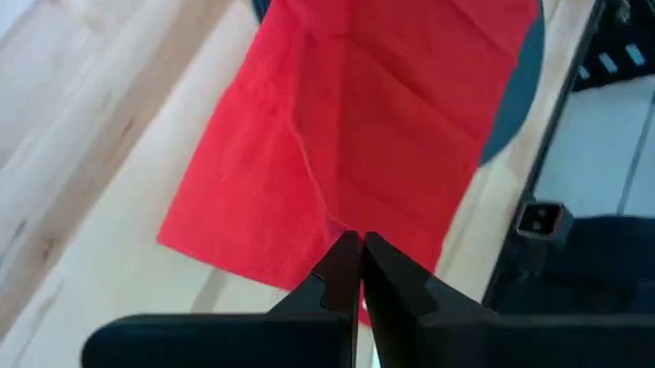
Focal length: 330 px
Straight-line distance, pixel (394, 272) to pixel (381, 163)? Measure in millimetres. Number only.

253

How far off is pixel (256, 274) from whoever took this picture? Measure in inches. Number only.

10.7

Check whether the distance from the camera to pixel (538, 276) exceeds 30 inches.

nope

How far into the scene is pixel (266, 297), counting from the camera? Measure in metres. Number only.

0.277

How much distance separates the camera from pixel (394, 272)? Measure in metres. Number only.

0.075

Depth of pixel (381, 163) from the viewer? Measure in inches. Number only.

12.7

